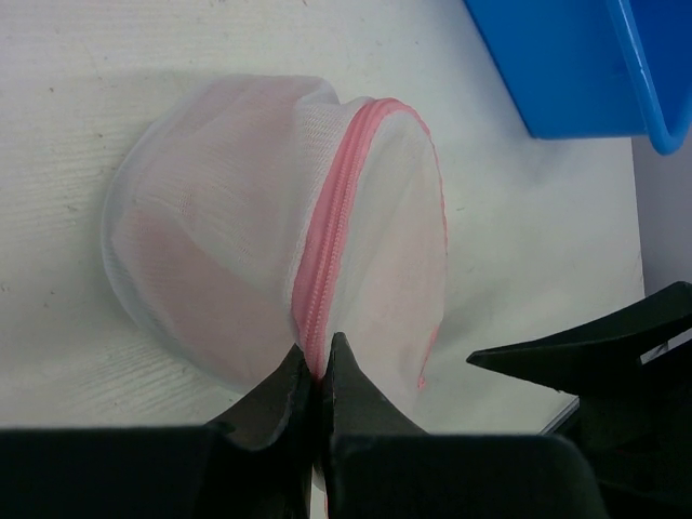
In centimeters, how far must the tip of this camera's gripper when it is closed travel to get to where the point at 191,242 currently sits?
6.0

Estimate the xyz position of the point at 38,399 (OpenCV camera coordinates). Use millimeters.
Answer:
(-155, 67, 204)

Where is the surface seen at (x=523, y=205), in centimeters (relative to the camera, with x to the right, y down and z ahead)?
(18.1, -6.0, 44.5)

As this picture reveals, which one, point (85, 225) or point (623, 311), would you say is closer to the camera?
point (85, 225)

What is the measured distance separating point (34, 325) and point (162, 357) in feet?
0.21

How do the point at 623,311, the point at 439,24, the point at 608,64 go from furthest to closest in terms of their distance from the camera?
the point at 439,24, the point at 608,64, the point at 623,311

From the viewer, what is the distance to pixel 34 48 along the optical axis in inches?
7.85

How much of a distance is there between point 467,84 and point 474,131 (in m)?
0.04

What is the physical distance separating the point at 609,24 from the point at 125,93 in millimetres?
329

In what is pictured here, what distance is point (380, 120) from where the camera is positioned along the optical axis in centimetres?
12.9

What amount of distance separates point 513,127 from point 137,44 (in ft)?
1.14

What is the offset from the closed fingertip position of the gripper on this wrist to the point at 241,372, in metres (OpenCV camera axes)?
(-0.037, 0.020, 0.021)

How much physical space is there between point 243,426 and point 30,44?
228 mm

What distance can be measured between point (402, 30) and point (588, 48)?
147mm

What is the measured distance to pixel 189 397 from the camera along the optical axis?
24.8 centimetres

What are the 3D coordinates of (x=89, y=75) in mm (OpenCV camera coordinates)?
(-135, -96, 212)

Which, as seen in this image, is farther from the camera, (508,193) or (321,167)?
(508,193)

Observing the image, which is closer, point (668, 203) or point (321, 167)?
point (321, 167)

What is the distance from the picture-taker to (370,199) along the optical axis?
16.0 centimetres

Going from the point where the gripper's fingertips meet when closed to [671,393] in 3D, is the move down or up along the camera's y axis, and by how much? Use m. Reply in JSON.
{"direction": "down", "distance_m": 0.043}

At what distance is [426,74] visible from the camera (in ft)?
1.16

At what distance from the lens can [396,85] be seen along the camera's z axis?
335 millimetres

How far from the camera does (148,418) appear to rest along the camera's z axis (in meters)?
0.23

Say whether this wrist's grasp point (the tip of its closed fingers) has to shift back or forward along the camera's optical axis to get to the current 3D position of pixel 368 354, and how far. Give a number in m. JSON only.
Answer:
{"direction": "forward", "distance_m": 0.033}

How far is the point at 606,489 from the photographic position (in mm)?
213

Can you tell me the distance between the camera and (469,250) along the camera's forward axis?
0.40 meters

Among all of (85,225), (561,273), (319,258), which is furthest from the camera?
(561,273)
